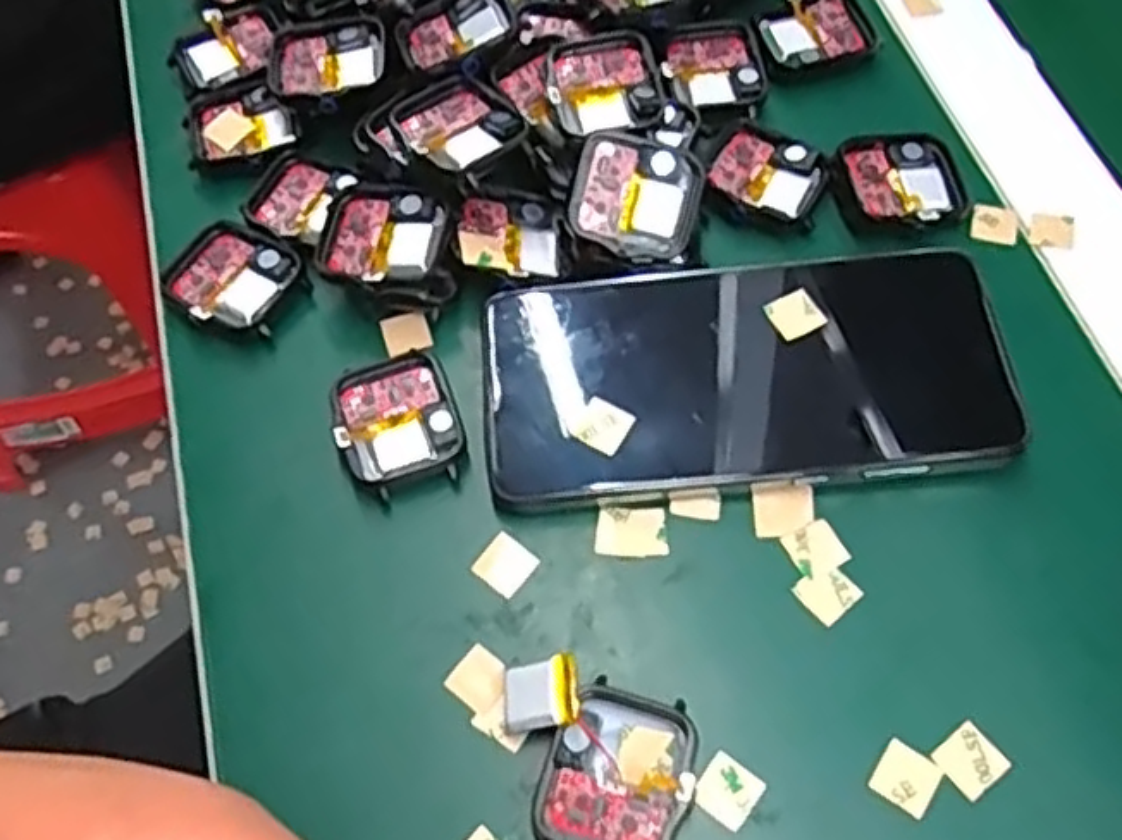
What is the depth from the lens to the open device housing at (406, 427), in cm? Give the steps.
Edges: (414, 350), (458, 485)
Physical size across the view ≈ 4.5 cm
Apparent size = √((458 − 414)² + (485 − 350)²) = 142 px
Focal length ≈ 1020 px
Distance = focal length × physical size ÷ apparent size = 1020 × 4.5 ÷ 142 = 32.3 cm
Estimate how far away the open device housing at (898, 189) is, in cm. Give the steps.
Edges: (830, 185), (963, 186)
Physical size across the view ≈ 4.7 cm
Apparent size = √((963 − 830)² + (186 − 185)²) = 133 px
Distance = focal length × physical size ÷ apparent size = 1020 × 4.7 ÷ 133 = 36.0 cm
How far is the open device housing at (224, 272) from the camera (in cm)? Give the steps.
Edges: (164, 273), (270, 336)
Physical size across the view ≈ 4.3 cm
Apparent size = √((270 − 164)² + (336 − 273)²) = 123 px
Distance = focal length × physical size ÷ apparent size = 1020 × 4.3 ÷ 123 = 35.7 cm
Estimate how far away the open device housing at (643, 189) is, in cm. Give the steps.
Edges: (572, 181), (698, 216)
Physical size across the view ≈ 4.4 cm
Apparent size = √((698 − 572)² + (216 − 181)²) = 131 px
Distance = focal length × physical size ÷ apparent size = 1020 × 4.4 ÷ 131 = 34.3 cm
